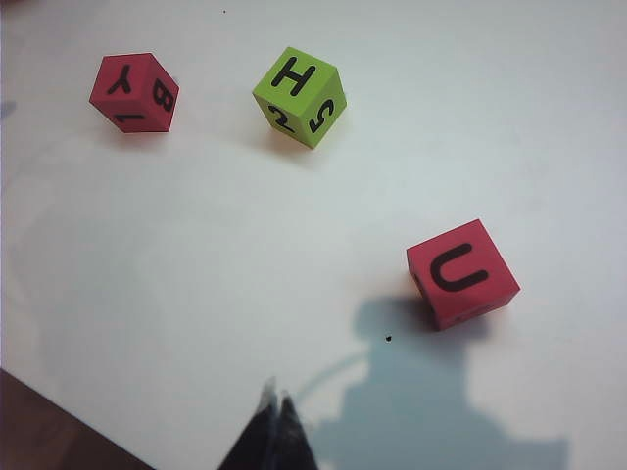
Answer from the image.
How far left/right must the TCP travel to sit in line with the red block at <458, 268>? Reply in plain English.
Just about 9.1 centimeters to the right.
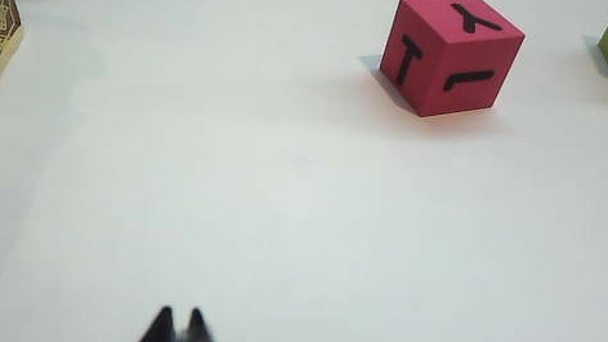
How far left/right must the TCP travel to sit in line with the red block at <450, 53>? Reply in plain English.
Just about 12.0 centimeters to the right.
